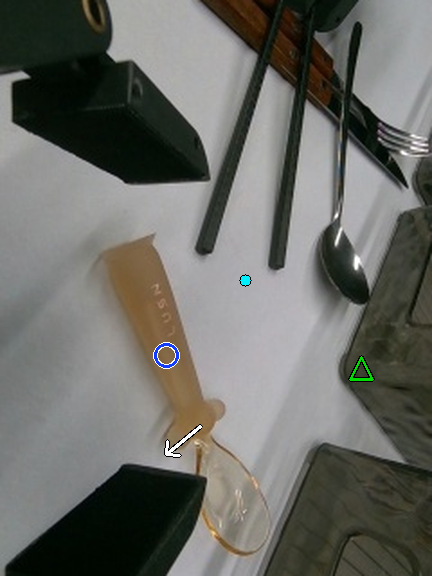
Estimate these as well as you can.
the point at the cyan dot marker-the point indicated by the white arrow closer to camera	the point indicated by the white arrow
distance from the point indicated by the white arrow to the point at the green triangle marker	4.7 in
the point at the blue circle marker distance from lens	5.5 in
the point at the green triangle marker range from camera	8.5 in
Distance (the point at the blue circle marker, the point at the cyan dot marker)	2.3 in
